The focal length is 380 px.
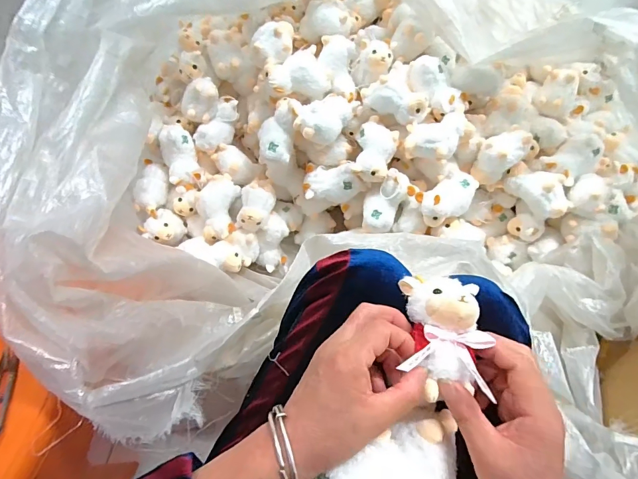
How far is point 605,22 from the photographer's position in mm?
530

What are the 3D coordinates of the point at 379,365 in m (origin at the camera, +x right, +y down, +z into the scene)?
(0.054, 0.114, 0.342)

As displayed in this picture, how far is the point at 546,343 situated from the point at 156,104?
2.790 ft

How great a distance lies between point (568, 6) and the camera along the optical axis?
75.9 cm

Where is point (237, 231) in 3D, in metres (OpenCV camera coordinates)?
(-0.158, -0.015, 0.742)

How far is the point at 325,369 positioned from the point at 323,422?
0.118 ft

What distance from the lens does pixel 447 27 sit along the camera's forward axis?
0.649 metres

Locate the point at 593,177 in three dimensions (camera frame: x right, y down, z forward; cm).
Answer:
(49.5, -11.2, 68.8)

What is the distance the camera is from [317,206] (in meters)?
0.794

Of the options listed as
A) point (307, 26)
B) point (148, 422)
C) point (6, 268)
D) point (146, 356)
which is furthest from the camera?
point (307, 26)

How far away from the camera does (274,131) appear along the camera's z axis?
0.691m

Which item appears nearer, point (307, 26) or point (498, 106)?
point (498, 106)

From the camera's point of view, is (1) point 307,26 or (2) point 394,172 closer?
(2) point 394,172

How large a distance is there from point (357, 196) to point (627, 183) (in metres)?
0.505

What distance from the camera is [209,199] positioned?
2.409ft

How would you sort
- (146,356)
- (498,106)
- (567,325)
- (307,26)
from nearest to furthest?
(146,356) < (567,325) < (498,106) < (307,26)

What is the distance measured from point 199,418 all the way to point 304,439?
246mm

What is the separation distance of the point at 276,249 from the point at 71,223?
433 mm

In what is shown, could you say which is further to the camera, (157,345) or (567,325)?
(567,325)

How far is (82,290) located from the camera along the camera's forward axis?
0.444 meters

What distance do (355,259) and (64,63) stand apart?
1.534 ft

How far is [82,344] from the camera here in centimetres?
42.9

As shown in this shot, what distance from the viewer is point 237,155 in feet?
2.543
